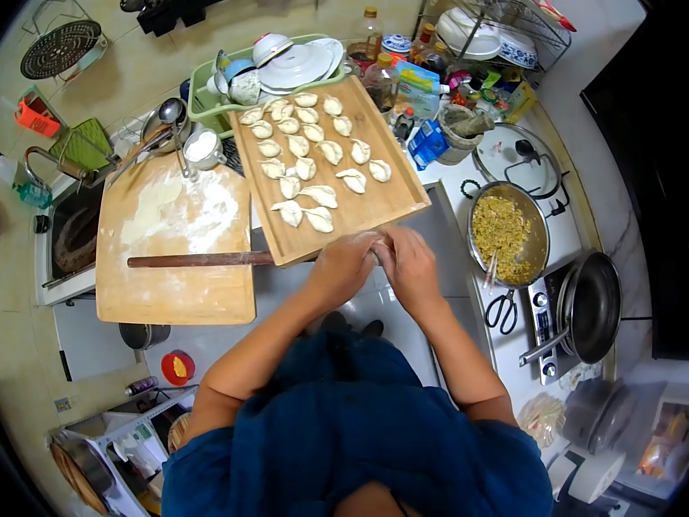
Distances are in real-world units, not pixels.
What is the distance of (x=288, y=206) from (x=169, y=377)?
54.48 inches

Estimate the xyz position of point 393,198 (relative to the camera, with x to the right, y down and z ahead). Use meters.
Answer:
(0.101, -0.124, 0.532)

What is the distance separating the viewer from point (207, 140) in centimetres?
59.3

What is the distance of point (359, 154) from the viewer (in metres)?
0.517

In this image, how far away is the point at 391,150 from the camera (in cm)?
53.5

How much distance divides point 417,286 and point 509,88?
947 mm

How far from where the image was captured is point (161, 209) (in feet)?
2.063

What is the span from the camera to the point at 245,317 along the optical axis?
612 mm

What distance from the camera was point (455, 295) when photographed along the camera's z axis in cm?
77.1

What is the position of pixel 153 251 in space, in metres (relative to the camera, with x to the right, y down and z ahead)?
(-0.536, -0.013, 0.602)

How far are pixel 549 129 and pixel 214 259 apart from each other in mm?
1187

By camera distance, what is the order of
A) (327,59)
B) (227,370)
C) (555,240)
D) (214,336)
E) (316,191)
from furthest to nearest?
(214,336) > (555,240) > (327,59) > (316,191) > (227,370)

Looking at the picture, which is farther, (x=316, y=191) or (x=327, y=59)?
(x=327, y=59)

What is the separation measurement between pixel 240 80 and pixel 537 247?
0.952 metres

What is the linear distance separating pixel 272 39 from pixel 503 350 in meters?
1.070

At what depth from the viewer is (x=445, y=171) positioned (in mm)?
695

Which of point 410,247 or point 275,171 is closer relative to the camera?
point 410,247

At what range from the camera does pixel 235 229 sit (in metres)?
0.634

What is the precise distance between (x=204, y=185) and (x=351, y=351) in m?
0.575

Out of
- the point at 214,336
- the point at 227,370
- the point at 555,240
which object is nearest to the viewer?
the point at 227,370

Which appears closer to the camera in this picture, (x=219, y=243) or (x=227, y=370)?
(x=227, y=370)

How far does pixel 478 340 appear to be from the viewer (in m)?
0.705

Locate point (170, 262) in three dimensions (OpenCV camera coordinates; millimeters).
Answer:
(-466, 16, 599)
